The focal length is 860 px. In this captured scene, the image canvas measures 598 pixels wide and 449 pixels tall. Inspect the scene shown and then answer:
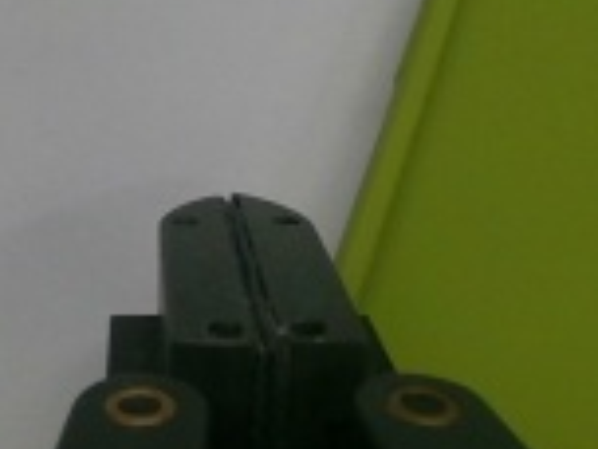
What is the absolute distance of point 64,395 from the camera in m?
0.116

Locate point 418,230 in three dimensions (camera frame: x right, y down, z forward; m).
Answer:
(0.017, 0.001, 0.133)

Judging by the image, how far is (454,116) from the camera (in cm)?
14.2

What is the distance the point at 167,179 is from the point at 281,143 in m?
0.019

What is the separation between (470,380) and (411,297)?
14 mm

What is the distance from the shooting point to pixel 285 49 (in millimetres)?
143

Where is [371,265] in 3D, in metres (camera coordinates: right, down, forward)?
(0.010, 0.006, 0.129)

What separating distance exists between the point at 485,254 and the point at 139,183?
0.172 ft

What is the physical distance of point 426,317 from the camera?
0.419 feet

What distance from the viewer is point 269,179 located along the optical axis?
13.3cm

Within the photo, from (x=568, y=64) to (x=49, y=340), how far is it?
94 millimetres

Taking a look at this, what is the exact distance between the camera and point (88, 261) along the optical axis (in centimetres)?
12.4

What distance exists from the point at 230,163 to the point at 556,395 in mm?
57

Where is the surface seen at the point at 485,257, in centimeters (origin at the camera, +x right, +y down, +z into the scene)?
(2.6, 0.5, 13.2)

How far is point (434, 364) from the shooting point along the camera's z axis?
12.5 cm

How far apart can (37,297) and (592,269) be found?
0.266 ft

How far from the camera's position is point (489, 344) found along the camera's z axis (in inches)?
5.01

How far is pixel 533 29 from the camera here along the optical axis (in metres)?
0.150
